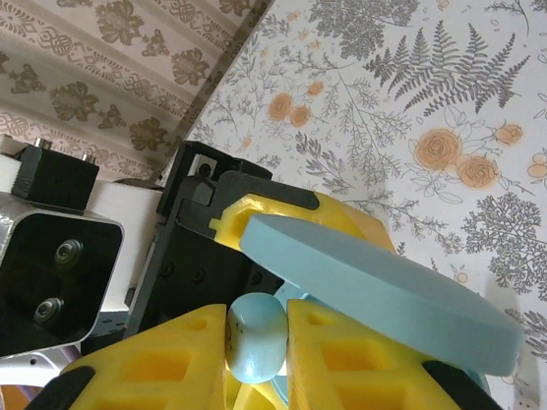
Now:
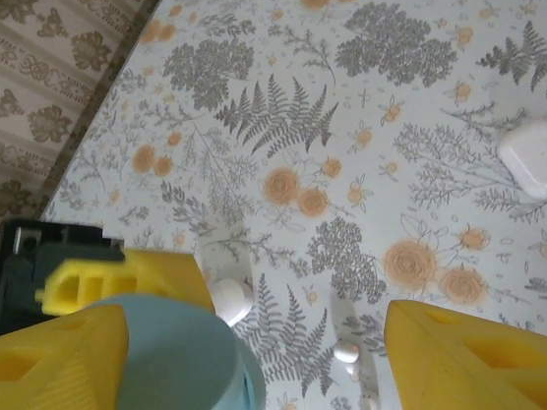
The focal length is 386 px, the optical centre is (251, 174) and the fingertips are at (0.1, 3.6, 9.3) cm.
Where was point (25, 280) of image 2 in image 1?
[201, 205]
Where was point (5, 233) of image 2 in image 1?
[184, 155]
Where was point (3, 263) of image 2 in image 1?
[179, 185]
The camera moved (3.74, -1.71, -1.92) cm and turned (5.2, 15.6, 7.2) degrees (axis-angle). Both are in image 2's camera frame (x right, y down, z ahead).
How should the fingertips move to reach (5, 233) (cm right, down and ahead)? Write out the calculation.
Match in image 1: (184, 155)
Lens distortion: small
Corrected for the turn = (184, 155) rotated by (-5.2, -15.6, -7.2) degrees = (68, 206)
Disparity in x = 68 - 5 = 63 px
Pixels from centre = 68 - 251 = -183 px
Depth = (focal length * move right - pixels from centre * move ahead) / disparity = (386 * 3.74 - (-183) * (-1.92)) / 63 = (1443.64 - 351.36) / 63 = 1092.28 / 63 = 17.3 cm
Right of the camera ~ -11.2 cm
Down from the camera ~ 2.7 cm
From the fingertips = (right, down, depth) - fingertips = (-11.2, 2.7, 17.3) - (0.1, 3.6, 9.3) = (-11.3, -0.9, 8.0) cm
Between the fingers? no
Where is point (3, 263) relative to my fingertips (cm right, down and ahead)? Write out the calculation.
Match in image 1: (179, 185)
Lens distortion: small
Corrected for the turn = (179, 185) rotated by (-5.2, -15.6, -7.2) degrees = (65, 240)
Disparity in x = 65 - 3 = 62 px
Pixels from centre = 65 - 251 = -186 px
Depth = (focal length * move right - pixels from centre * move ahead) / disparity = (386 * 3.74 - (-186) * (-1.92)) / 62 = (1443.64 - 357.12) / 62 = 1086.52 / 62 = 17.5 cm
Right of the camera ~ -11.5 cm
Down from the camera ~ 4.1 cm
From the fingertips = (right, down, depth) - fingertips = (-11.5, 4.1, 17.5) - (0.1, 3.6, 9.3) = (-11.6, 0.5, 8.2) cm
Between the fingers? no
